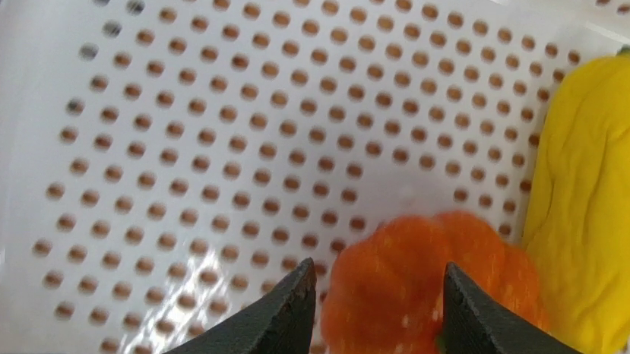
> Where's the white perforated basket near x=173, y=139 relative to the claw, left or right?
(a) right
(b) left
b
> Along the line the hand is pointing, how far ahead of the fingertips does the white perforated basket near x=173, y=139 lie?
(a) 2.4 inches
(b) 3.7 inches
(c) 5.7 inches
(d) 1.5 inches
a
